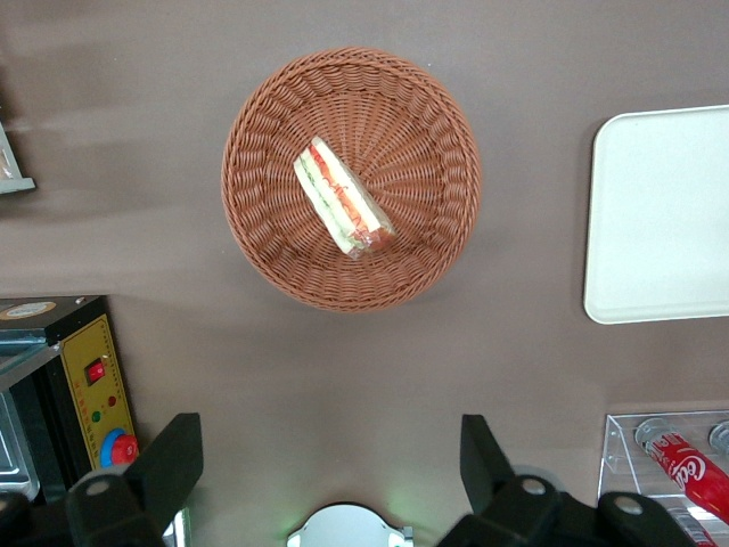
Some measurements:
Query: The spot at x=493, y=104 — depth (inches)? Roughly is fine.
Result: Depth: 20 in.
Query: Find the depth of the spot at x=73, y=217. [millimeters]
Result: It's about 571 mm away.
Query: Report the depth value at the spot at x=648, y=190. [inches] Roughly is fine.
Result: About 21 in.
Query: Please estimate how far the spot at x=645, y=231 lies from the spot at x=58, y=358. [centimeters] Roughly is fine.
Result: The distance is about 73 cm.
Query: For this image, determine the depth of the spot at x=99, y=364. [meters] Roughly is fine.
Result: Approximately 0.58 m.
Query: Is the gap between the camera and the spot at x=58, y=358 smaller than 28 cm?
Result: nope
